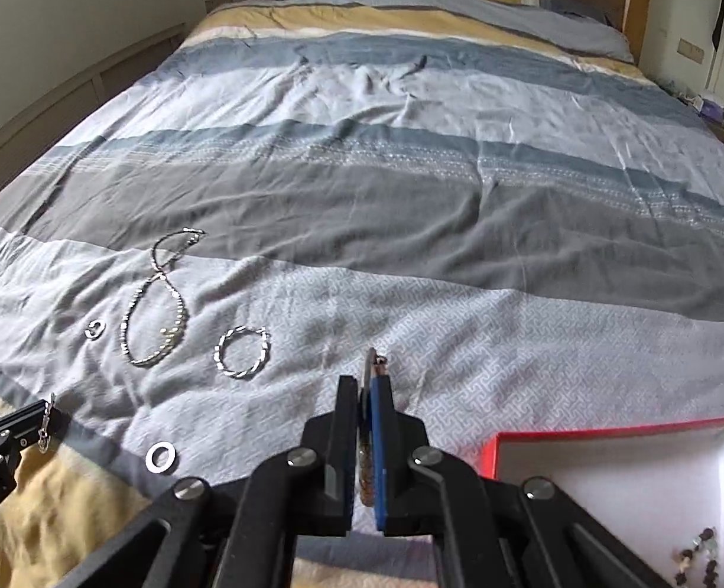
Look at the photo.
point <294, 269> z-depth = 28.6 centimetres.
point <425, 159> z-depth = 39.0 centimetres.
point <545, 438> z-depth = 16.4 centimetres.
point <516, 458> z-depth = 17.8 centimetres.
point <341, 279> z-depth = 27.7 centimetres.
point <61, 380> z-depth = 22.0 centimetres.
